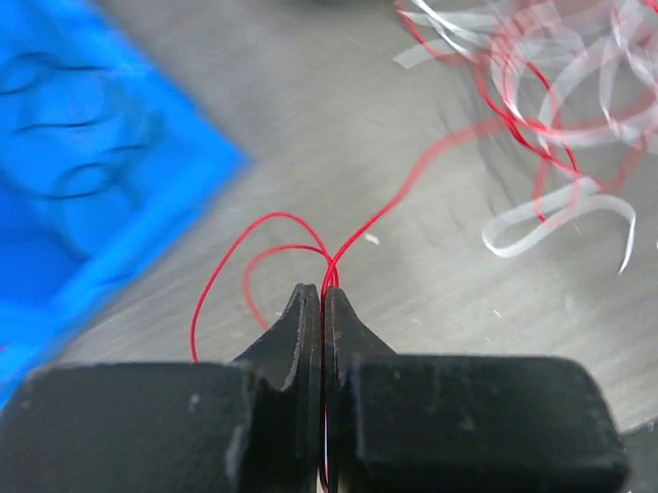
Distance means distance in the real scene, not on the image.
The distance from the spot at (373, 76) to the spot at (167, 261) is 19.1 centimetres.
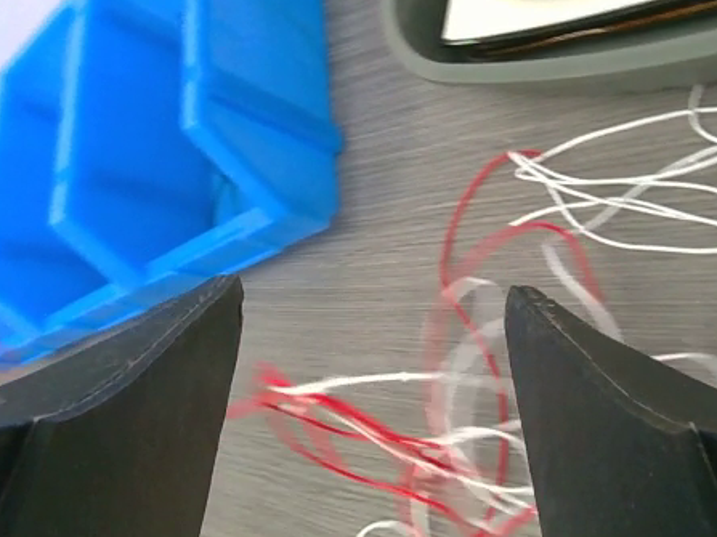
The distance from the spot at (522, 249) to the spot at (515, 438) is 8.6 centimetres.
